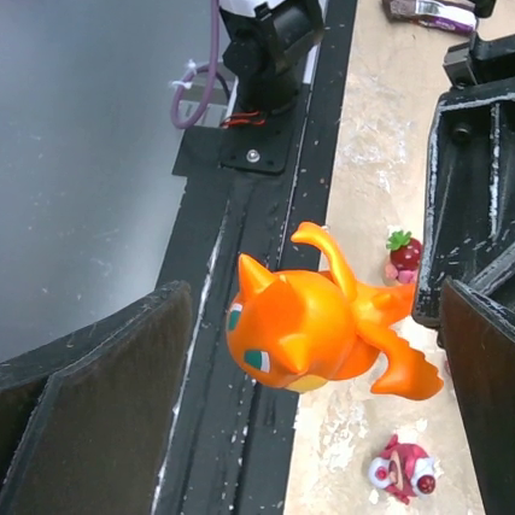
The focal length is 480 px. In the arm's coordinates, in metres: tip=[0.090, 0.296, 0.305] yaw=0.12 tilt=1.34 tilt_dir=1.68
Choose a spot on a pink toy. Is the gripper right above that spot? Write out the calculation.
Pink toy: at (401, 472)
Where the gripper would land: (313, 289)
Gap right in the picture ≈ 0.073 m
Gap up in the picture ≈ -0.053 m
Picture right, in the arm's axes = (cos(yaw), sin(yaw)) = (cos(0.12), sin(0.12)) = (0.993, 0.120)
Picture up, in the arm's axes = (-sin(yaw), cos(yaw)) = (-0.120, 0.993)
Move = gap right × picture right + gap up × picture up = 0.073 × (0.993, 0.120) + (-0.053) × (-0.120, 0.993) = (0.079, -0.044) m
Target = tip + move = (0.090, 0.296) + (0.079, -0.044) = (0.169, 0.252) m
Length of the move = √(0.079² + (-0.044)²) = 0.090 m
Lined up (within 0.02 m)? 0.090 ≥ 0.02, so no
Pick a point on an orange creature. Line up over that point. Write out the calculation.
Orange creature: at (304, 328)
Where the gripper would land: (313, 289)
Gap right in the picture ≈ -0.003 m
Gap up in the picture ≈ -0.015 m
Picture right, in the arm's axes = (cos(yaw), sin(yaw)) = (cos(0.12), sin(0.12)) = (0.993, 0.120)
Picture up, in the arm's axes = (-sin(yaw), cos(yaw)) = (-0.120, 0.993)
Move = gap right × picture right + gap up × picture up = -0.003 × (0.993, 0.120) + (-0.015) × (-0.120, 0.993) = (-0.001, -0.015) m
Target = tip + move = (0.090, 0.296) + (-0.001, -0.015) = (0.089, 0.281) m
Length of the move = √((-0.001)² + (-0.015)²) = 0.015 m
Lined up already (within 0.02 m)? 0.015 < 0.02, so yes
